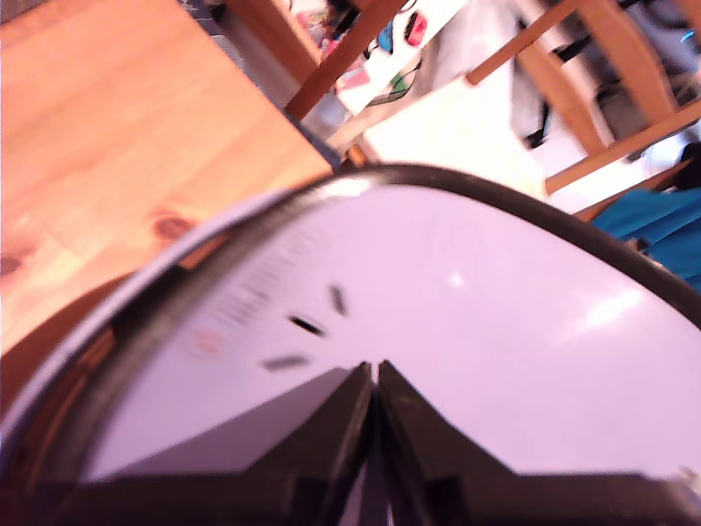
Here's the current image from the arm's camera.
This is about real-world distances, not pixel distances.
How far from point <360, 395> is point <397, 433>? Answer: Estimated: 0.6 inches.
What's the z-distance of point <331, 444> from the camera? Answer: I'd say 3.5 inches.
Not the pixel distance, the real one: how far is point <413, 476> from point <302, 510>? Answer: Approximately 1.1 inches.
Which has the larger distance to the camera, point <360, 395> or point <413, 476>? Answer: Point <360, 395>, I'd say.
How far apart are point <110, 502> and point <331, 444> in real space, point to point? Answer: They're about 1.6 inches apart.
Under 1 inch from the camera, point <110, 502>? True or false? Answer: False
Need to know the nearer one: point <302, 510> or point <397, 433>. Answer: Point <302, 510> is closer to the camera.
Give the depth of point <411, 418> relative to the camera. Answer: The camera is 3.8 inches from point <411, 418>.
